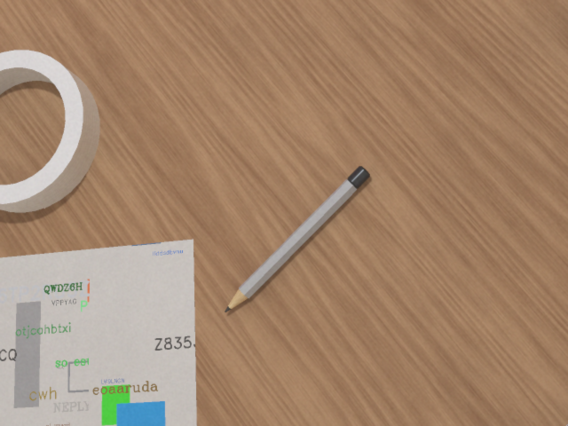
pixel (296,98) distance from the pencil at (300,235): 9 centimeters
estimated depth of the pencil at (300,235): 57 centimeters
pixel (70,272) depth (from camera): 62 centimeters
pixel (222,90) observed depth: 62 centimeters
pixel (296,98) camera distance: 60 centimeters
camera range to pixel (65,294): 61 centimeters
